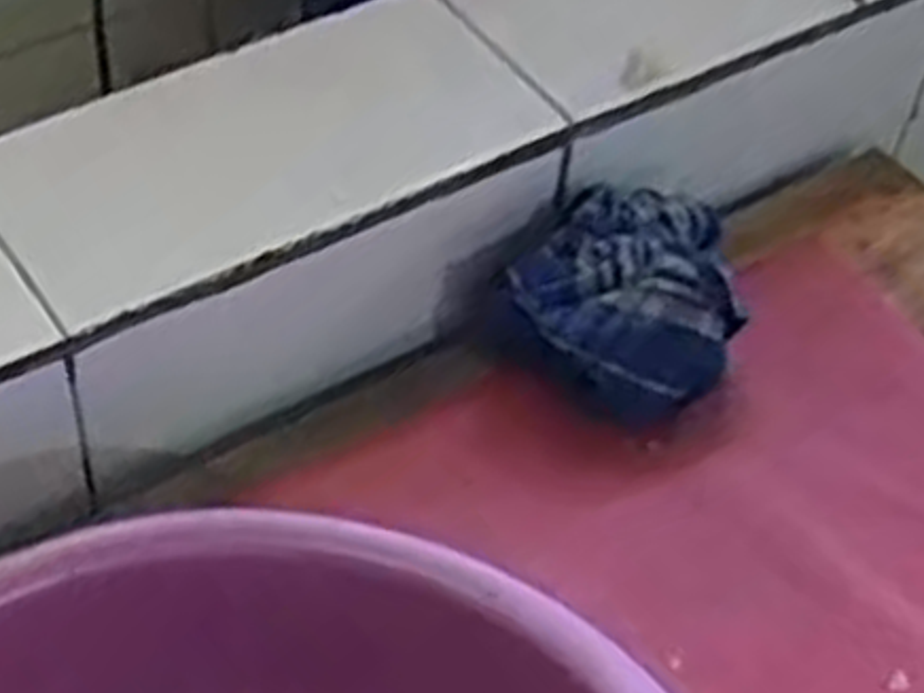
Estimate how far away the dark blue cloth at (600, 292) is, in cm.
85.2
